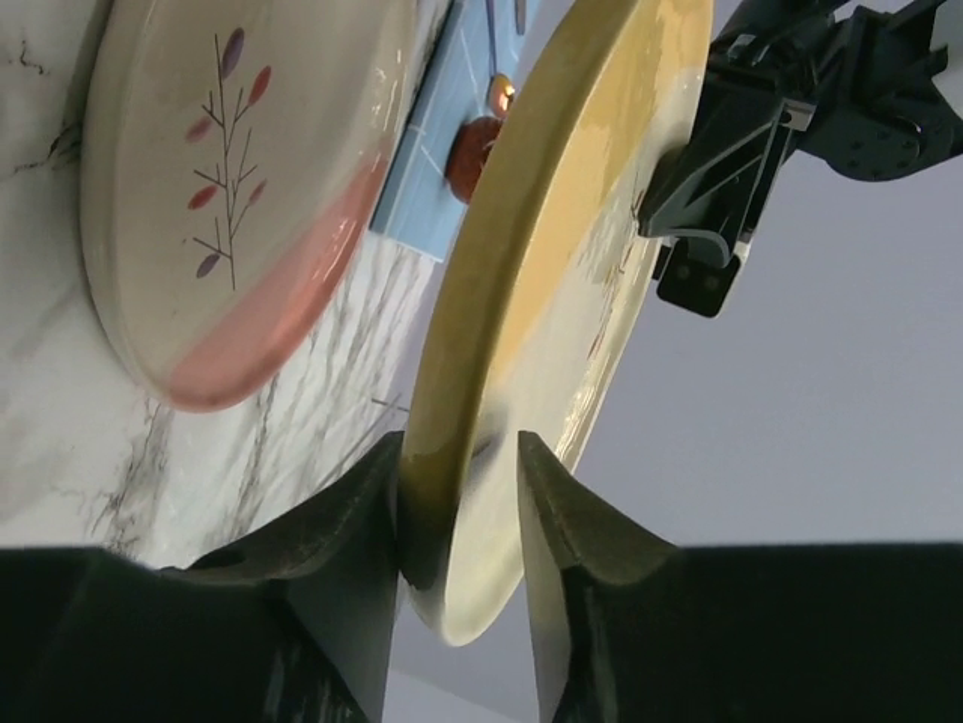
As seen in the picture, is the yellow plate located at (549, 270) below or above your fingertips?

above

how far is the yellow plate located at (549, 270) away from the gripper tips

53mm

